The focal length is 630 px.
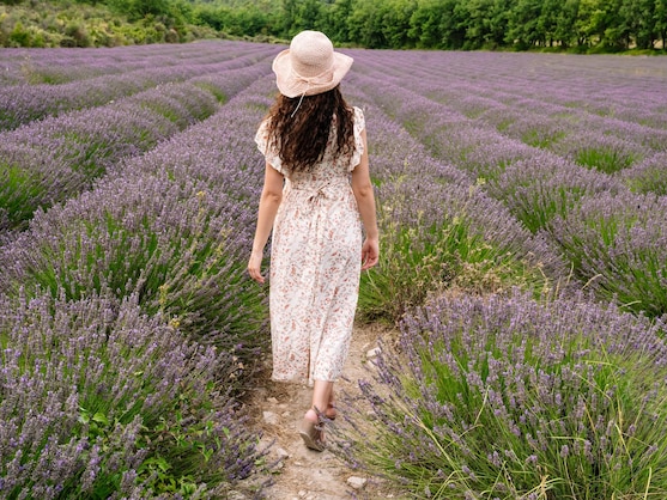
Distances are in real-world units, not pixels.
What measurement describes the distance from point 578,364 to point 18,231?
3155 mm

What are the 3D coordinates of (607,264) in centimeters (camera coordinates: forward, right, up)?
(368, 160, -9)

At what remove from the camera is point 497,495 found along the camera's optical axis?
1727 mm

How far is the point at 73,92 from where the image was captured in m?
8.21

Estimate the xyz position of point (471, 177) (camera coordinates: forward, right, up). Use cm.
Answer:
(612, 134, 70)

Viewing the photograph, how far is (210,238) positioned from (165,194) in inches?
23.7

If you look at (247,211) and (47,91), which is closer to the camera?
(247,211)

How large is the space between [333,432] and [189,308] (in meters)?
0.81

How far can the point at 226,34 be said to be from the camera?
194ft

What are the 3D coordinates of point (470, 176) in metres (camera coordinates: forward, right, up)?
(6.12, 1.32, 0.71)

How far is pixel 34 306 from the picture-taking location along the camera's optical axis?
198 centimetres

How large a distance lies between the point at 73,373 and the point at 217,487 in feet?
1.72

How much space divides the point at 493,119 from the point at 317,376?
767cm

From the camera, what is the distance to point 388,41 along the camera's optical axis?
6228cm

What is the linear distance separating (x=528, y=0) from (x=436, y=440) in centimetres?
5269

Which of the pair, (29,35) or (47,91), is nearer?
(47,91)

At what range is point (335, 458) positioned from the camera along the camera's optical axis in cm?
234

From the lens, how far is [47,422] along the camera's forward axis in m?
1.38

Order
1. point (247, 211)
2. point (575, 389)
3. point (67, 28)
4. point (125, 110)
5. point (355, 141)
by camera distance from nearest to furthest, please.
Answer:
point (575, 389), point (355, 141), point (247, 211), point (125, 110), point (67, 28)

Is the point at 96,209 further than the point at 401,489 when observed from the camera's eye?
Yes

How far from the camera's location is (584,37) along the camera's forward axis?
1908 inches

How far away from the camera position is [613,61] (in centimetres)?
3391

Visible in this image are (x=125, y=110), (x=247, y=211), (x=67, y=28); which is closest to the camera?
(x=247, y=211)
